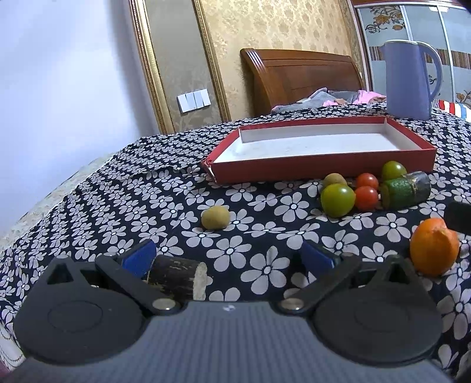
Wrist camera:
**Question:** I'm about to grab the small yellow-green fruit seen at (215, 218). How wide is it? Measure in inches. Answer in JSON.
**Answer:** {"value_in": 1.1}

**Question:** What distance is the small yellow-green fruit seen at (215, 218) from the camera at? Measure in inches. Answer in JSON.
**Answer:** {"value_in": 8.6}

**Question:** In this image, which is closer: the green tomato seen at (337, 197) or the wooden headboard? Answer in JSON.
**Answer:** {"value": "green tomato"}

